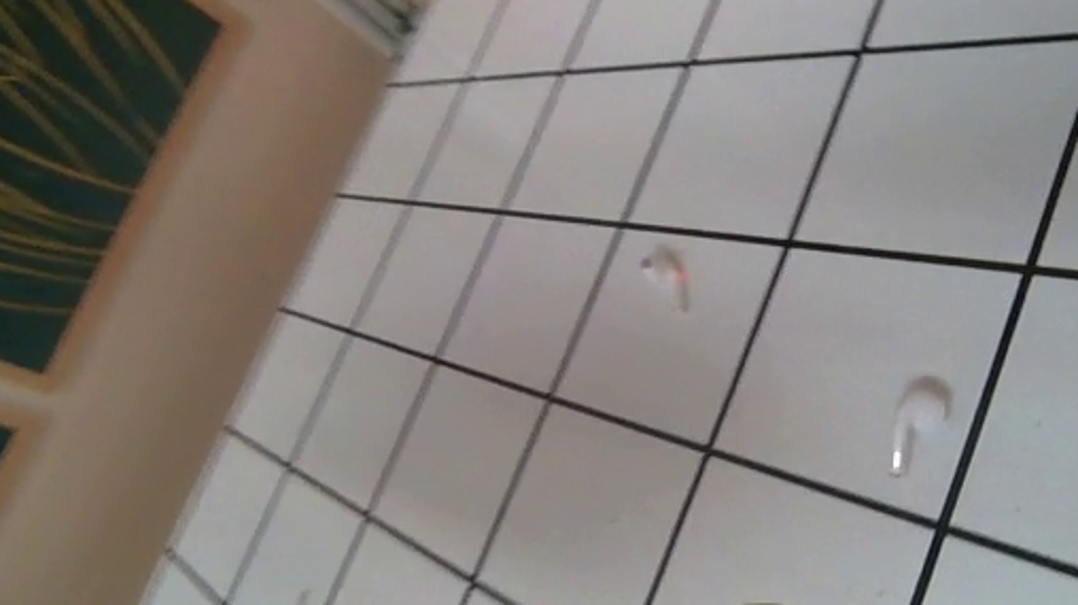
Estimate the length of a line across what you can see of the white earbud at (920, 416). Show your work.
Physical size: about 3.9 cm
Opposite edges: (891, 474), (938, 381)
Size in pixels = sqrt((938 - 891)^2 + (474 - 381)^2) = 104 px
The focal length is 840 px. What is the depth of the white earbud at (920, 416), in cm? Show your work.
Distance from the camera = focal length * physical size / size in pixels = 840 * 3.9 / 104 = 31.5 cm
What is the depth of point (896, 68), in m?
0.374
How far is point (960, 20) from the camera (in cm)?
36.1
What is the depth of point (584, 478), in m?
0.400
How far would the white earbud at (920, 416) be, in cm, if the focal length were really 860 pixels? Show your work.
Distance from the camera = focal length * physical size / size in pixels = 860 * 3.9 / 104 = 32.2 cm
